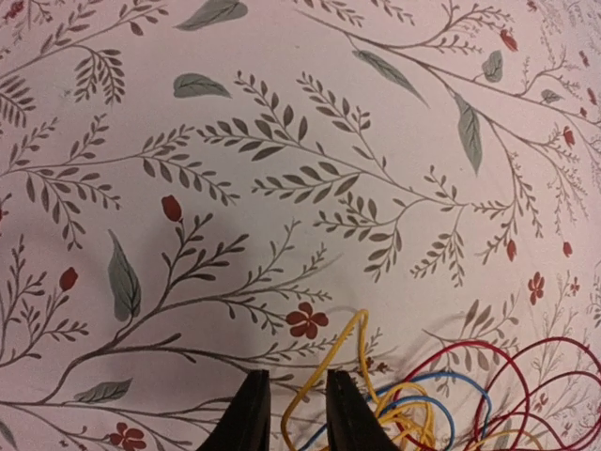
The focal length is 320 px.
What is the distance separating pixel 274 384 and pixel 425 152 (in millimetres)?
113

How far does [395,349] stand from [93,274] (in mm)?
122

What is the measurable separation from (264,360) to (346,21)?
0.489 ft

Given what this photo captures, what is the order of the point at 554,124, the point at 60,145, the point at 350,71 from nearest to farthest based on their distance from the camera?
the point at 60,145, the point at 350,71, the point at 554,124

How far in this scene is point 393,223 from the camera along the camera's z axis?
4.85 inches

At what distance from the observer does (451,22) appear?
140 millimetres

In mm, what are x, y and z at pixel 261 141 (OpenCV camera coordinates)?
(-13, -30, 116)

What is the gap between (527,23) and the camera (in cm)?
15.7

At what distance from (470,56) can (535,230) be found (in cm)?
10.0

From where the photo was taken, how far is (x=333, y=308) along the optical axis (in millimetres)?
116

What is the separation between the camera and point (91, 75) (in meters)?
0.105

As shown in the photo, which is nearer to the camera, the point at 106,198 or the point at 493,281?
the point at 106,198

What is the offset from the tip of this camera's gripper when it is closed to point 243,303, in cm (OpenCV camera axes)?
(-2.0, -2.3, 1.7)

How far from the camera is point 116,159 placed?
10.6cm

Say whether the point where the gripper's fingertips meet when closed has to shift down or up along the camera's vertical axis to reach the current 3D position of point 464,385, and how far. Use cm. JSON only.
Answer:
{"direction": "down", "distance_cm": 2.7}

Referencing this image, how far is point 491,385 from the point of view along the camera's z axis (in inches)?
5.02

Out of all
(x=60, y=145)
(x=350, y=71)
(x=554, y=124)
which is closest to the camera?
(x=60, y=145)

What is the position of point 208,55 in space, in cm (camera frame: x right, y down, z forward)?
(-3.6, -6.7, 11.5)

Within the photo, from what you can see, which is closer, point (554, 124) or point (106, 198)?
point (106, 198)

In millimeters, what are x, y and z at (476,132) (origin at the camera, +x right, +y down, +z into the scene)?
(87, -43, 136)

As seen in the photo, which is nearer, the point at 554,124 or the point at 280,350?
the point at 280,350

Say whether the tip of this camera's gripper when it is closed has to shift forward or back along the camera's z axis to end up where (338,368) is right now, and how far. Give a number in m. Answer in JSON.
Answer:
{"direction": "forward", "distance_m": 0.021}

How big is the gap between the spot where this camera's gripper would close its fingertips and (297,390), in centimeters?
2.2

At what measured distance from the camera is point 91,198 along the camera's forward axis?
10.3 centimetres

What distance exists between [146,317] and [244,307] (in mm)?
37

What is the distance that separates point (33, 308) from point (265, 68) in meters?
0.136

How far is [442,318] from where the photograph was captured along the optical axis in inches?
4.91
